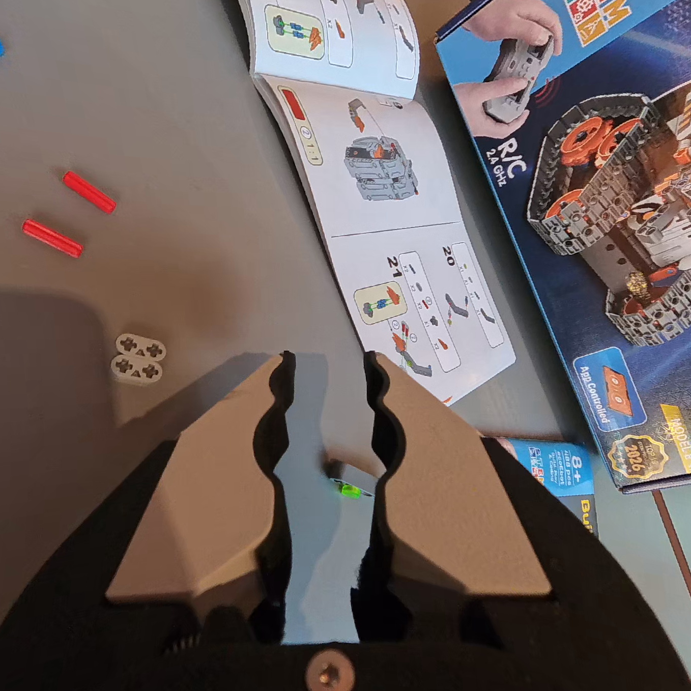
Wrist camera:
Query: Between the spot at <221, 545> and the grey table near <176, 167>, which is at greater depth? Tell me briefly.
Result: Looks like the grey table near <176, 167>.
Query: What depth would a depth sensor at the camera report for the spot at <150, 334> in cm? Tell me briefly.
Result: About 14 cm from the camera.
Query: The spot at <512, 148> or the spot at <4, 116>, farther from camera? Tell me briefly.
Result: The spot at <512, 148>.
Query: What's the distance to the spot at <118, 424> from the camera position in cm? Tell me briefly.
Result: It's 13 cm away.
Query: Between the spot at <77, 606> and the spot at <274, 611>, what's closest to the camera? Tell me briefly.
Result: Closer: the spot at <77, 606>
